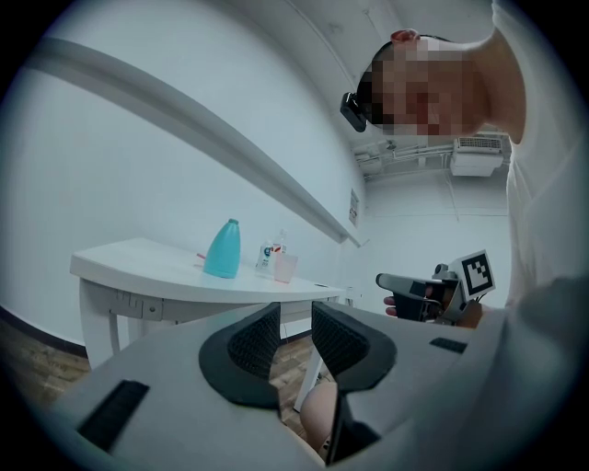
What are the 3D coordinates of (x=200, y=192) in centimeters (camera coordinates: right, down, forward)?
(-54.0, -24.7, 69.3)

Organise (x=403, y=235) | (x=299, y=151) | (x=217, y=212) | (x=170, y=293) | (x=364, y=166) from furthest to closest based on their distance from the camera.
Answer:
(x=364, y=166) > (x=403, y=235) > (x=299, y=151) > (x=217, y=212) > (x=170, y=293)

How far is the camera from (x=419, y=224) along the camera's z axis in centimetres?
200.0

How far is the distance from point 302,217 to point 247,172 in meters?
0.684

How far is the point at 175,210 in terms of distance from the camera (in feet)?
1.967

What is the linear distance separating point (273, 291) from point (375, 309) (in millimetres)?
2550

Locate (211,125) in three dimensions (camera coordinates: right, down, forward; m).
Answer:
(-0.501, -0.667, 0.636)

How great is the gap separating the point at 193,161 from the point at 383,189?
3.191m

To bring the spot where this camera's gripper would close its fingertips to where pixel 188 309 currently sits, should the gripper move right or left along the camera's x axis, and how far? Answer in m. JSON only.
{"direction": "left", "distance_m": 0.182}

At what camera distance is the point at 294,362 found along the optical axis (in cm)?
95.4

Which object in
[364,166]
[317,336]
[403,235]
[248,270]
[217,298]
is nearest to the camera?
[317,336]

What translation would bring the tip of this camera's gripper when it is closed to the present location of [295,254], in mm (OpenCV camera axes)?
(7, 127, 1212)

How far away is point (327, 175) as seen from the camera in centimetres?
147.4

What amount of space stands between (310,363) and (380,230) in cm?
255.3

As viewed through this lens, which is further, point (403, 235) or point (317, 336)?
point (403, 235)

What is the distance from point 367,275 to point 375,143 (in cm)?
232.0

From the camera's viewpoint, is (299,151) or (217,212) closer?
(217,212)

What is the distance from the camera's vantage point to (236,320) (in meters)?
0.075

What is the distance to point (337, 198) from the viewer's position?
166.1 centimetres

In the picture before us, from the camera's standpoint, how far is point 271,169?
99.6 cm

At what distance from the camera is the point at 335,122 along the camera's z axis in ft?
5.605

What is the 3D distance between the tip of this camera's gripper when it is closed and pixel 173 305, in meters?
0.211

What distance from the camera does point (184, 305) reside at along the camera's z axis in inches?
6.93

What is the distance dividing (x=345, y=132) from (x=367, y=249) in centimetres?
215.0

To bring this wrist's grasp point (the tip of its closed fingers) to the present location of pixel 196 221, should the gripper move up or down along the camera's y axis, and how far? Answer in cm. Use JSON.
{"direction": "up", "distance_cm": 13.4}

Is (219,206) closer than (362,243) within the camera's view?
Yes

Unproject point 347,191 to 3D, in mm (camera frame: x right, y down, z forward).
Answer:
(787, -651, 1937)
